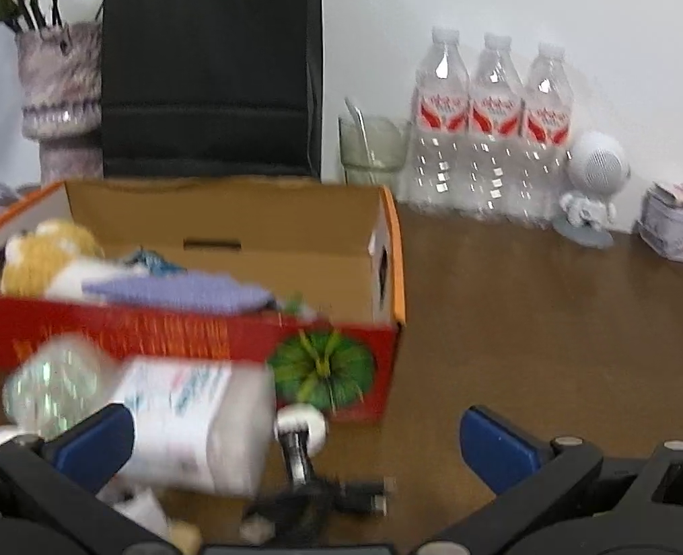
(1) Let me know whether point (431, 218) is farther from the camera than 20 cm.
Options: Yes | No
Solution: Yes
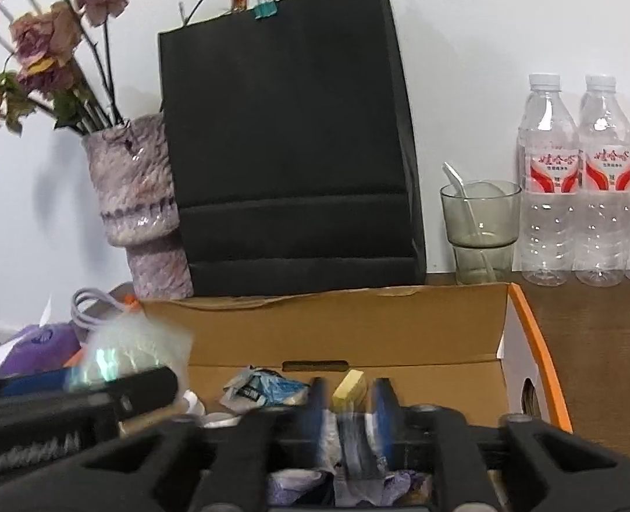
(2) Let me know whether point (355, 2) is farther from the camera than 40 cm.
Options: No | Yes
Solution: No
